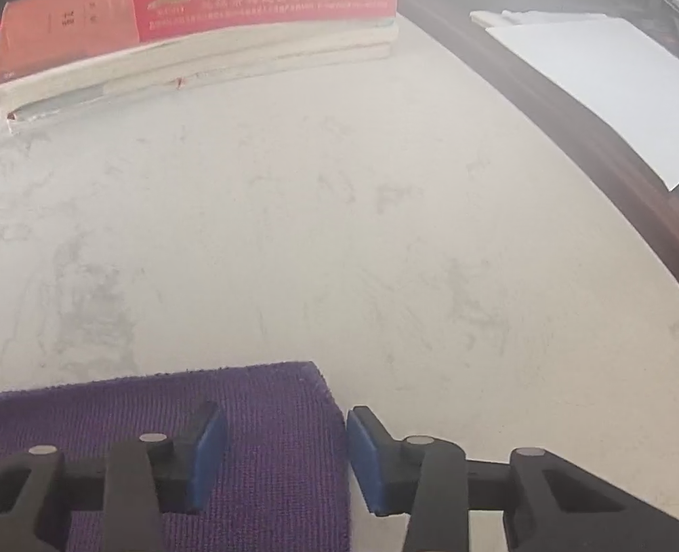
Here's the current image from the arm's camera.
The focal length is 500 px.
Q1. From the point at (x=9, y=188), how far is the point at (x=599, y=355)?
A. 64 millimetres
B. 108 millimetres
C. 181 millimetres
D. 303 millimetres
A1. D

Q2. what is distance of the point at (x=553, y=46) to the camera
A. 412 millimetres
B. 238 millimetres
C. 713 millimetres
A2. A

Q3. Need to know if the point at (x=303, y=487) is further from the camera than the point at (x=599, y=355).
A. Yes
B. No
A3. B

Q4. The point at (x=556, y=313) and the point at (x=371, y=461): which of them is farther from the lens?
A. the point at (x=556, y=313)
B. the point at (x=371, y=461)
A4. A

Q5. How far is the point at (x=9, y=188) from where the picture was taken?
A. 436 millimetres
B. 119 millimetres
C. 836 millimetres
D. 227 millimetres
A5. D

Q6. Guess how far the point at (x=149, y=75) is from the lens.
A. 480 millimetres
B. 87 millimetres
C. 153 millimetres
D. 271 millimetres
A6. D

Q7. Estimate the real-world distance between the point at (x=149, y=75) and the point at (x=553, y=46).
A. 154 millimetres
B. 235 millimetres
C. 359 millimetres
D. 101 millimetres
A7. C

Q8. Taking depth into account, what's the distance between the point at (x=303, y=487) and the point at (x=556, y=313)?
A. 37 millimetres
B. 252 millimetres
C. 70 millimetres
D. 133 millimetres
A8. D

